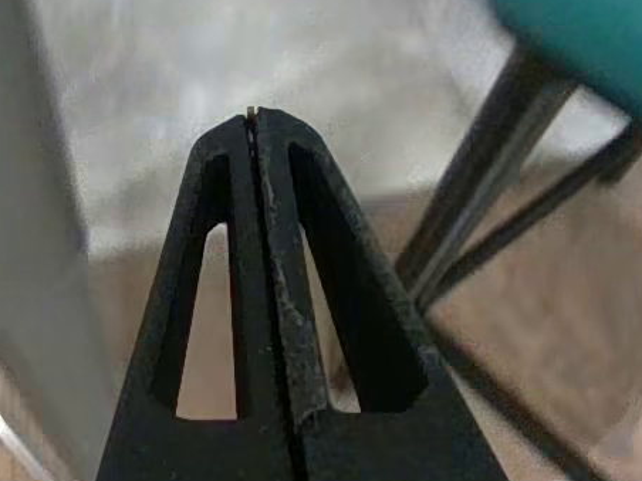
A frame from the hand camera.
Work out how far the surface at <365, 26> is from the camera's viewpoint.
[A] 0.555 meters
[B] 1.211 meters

[B] 1.211 meters

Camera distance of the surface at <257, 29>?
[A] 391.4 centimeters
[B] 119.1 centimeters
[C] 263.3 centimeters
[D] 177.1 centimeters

[B] 119.1 centimeters

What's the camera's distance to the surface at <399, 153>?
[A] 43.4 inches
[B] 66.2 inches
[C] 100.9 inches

[A] 43.4 inches

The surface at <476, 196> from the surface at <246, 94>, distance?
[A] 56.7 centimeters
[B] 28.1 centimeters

[A] 56.7 centimeters

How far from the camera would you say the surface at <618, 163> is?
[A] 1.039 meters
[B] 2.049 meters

[A] 1.039 meters

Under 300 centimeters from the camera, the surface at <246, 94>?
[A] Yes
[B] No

[A] Yes

